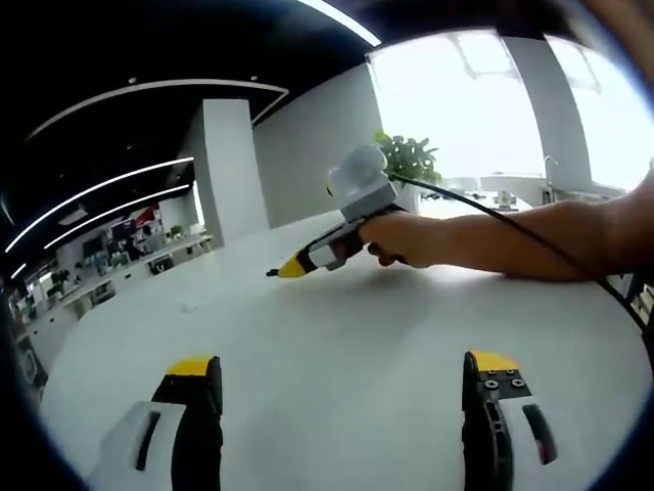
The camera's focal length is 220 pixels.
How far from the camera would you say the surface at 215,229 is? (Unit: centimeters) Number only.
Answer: 218.0
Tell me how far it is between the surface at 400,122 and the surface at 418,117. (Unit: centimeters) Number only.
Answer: 23.0
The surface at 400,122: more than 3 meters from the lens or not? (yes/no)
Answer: no
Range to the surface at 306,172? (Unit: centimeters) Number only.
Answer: 276.5
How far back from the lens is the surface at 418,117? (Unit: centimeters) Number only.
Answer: 186.7
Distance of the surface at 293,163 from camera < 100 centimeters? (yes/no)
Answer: no
